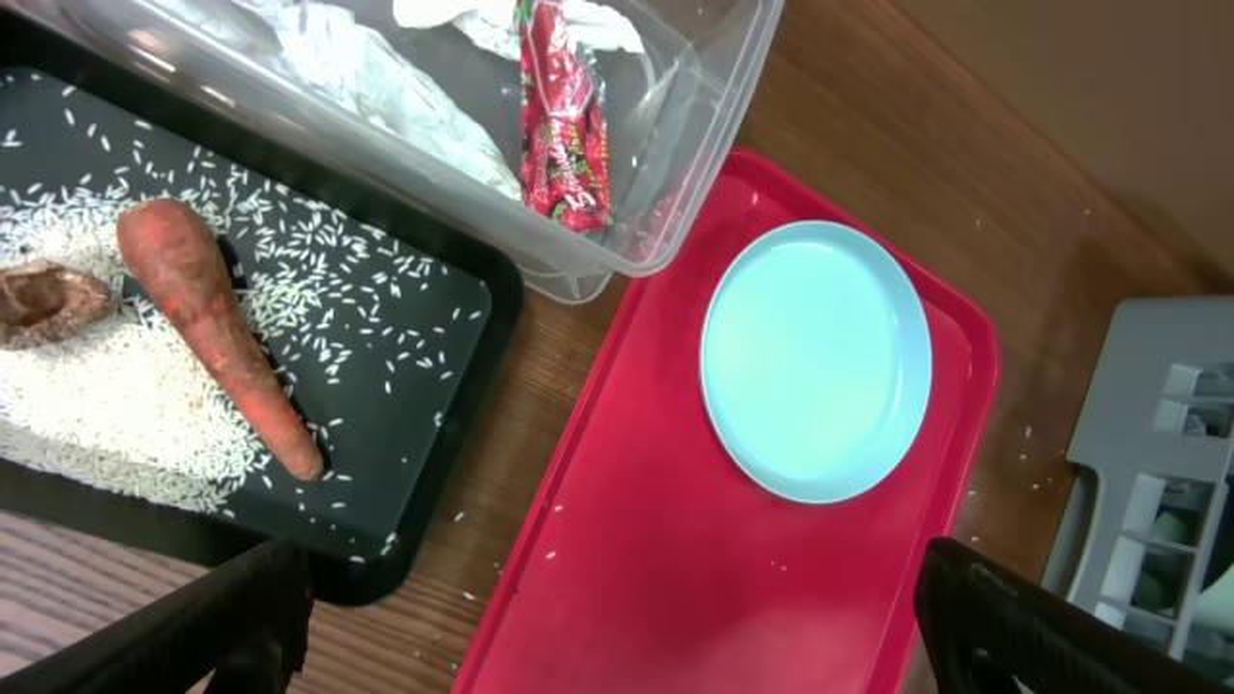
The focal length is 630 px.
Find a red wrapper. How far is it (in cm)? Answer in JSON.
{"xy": [556, 133], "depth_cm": 35.3}
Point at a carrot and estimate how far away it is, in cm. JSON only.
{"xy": [220, 330], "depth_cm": 28.5}
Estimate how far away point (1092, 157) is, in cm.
52.8
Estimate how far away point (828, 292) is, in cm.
43.5
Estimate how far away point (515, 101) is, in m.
0.358
